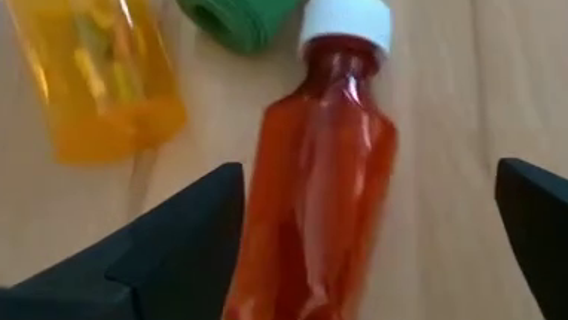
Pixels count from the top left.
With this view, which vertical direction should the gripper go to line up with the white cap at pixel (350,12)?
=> up
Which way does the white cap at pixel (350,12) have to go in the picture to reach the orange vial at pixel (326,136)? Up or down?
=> down
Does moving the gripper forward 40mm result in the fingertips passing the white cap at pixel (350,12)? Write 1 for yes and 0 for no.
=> 0
